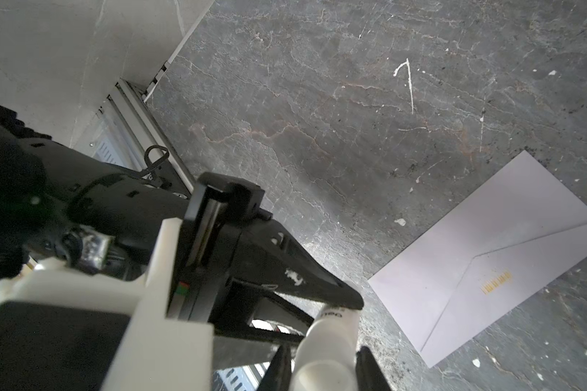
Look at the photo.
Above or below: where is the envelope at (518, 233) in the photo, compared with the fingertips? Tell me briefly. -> The envelope at (518, 233) appears above the fingertips in the photo.
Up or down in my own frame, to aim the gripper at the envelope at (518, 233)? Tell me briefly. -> Move the gripper down.
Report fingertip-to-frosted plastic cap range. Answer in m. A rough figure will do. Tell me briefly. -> The gap is 0.02 m.
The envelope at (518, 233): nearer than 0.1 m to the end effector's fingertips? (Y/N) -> N
